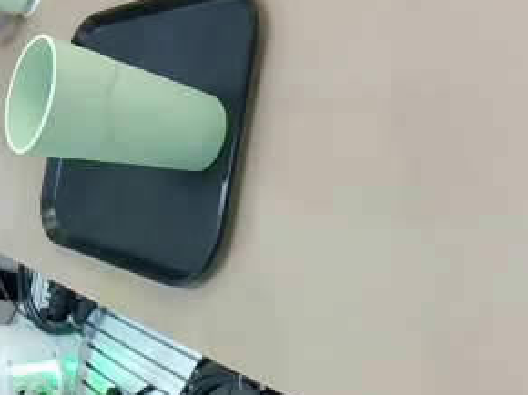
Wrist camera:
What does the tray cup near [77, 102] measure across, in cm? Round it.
7 cm.
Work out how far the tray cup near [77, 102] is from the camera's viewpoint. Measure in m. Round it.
0.43 m.
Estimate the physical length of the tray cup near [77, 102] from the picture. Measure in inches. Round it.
7 in.
